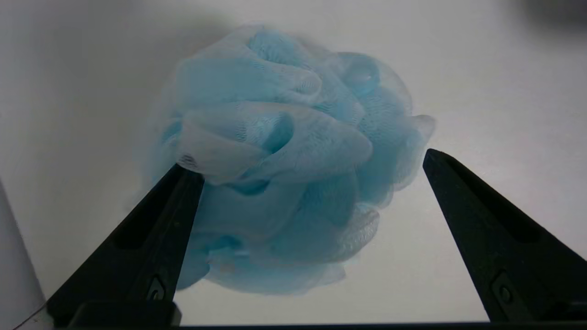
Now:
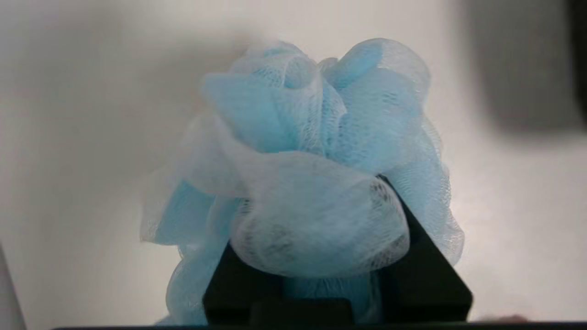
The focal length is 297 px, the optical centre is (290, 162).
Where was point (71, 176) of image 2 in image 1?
[65, 76]
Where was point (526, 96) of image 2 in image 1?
out of view
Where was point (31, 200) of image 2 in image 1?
[26, 102]
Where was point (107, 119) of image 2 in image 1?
[100, 14]
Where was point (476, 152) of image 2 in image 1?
[504, 58]
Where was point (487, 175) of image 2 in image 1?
[514, 86]
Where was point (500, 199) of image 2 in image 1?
[526, 114]
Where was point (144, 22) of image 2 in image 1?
out of view
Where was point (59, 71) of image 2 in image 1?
out of view
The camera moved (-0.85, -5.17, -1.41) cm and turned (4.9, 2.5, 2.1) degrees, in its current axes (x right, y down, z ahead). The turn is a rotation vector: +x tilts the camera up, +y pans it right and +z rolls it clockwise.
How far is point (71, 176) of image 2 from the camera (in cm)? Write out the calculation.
Same point in image 1: (65, 76)
Lens distortion: small
Corrected for the turn = (65, 76) rotated by (-4.9, -2.5, -2.1) degrees = (46, 109)
Shift in y = 109 − 176 = -67 px
Pixels from centre = 109 − 162 = -53 px
Depth = (focal length × move down − pixels from centre × move ahead) ÷ shift = (297 × (-5.17) − (-53) × (-1.41)) ÷ (-67) = (-1535.49 − 74.73) ÷ (-67) = -1610.22 ÷ (-67) = 24.0 cm
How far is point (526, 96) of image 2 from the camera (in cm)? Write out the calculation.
Same point in image 1: out of view, so can't triangulate
Estimated depth ≈ 22.5 cm
